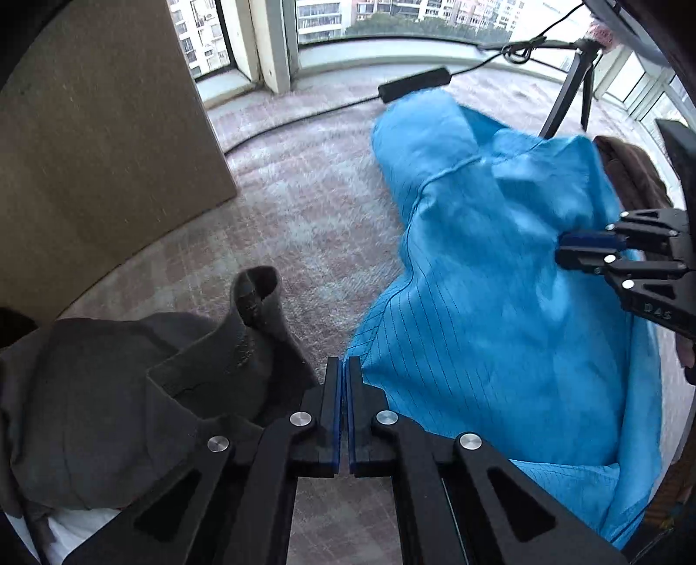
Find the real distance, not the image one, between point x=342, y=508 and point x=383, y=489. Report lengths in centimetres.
It's about 2.1 cm.
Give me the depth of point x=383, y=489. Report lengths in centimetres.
The depth is 9.7 cm.
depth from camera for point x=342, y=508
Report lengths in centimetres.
Its depth is about 9.3 cm.
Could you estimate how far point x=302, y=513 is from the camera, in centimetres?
Roughly 9.1 cm from the viewpoint.
